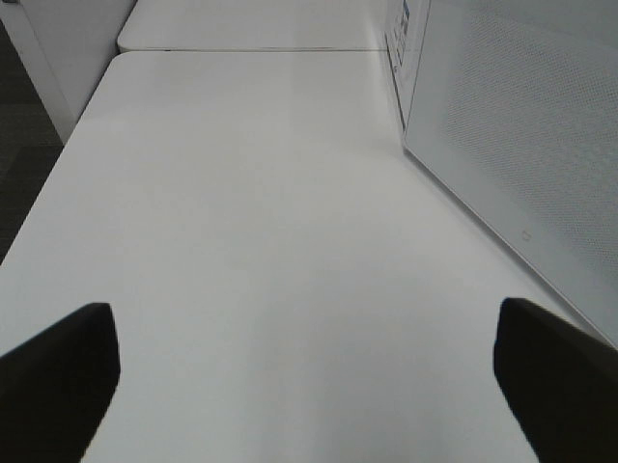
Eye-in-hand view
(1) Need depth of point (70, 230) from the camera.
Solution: The depth of point (70, 230) is 45.4 centimeters.
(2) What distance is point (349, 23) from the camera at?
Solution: From the lens, point (349, 23) is about 75.2 centimeters away.
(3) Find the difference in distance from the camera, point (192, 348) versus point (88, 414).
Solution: Subtracting the depth of point (88, 414) from that of point (192, 348) gives 26.2 centimeters.
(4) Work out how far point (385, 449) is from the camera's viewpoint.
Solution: The distance between the lens and point (385, 449) is 31.7 centimeters.
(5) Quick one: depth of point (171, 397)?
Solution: The camera sees point (171, 397) at a depth of 34.1 centimeters.
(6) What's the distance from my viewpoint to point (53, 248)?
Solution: Looking through the camera, point (53, 248) is about 43.8 centimeters away.
